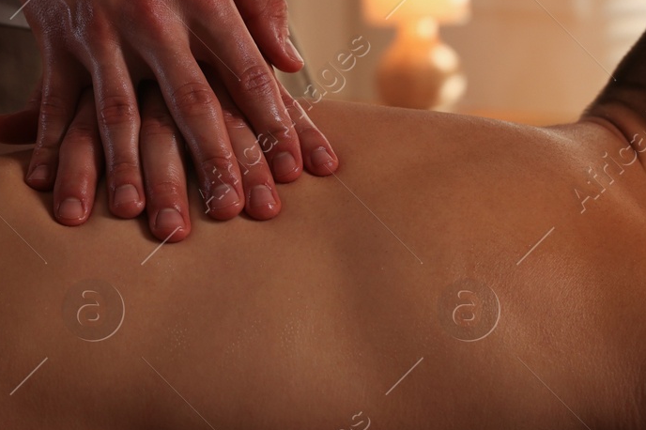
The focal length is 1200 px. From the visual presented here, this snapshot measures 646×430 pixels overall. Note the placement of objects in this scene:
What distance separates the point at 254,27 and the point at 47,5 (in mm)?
174

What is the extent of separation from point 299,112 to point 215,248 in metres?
0.15

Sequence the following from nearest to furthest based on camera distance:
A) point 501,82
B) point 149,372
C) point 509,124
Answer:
point 149,372 → point 509,124 → point 501,82

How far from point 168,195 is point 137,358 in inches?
5.0

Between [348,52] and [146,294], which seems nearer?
[146,294]

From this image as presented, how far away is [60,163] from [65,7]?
14 cm

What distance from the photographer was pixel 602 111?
4.00ft

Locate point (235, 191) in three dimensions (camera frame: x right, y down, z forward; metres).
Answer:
(-0.07, -0.02, 0.91)

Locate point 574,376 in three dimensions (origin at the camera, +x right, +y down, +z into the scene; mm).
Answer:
(184, 118, 897)

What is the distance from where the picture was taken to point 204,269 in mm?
895

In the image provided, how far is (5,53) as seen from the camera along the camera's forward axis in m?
1.31

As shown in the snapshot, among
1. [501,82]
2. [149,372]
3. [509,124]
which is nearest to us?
[149,372]

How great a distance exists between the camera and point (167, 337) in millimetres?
870

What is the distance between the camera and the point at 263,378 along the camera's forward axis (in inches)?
34.4

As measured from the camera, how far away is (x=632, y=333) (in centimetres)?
90

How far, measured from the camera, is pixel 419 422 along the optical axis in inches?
35.2

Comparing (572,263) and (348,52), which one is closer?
(572,263)

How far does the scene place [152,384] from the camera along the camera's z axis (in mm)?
863

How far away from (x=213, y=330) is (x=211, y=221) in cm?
9

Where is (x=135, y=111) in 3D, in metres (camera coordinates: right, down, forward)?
(-0.15, -0.08, 0.94)

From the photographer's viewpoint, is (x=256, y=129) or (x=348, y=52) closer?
(x=256, y=129)

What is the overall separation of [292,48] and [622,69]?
42cm

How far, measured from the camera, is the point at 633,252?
93 cm
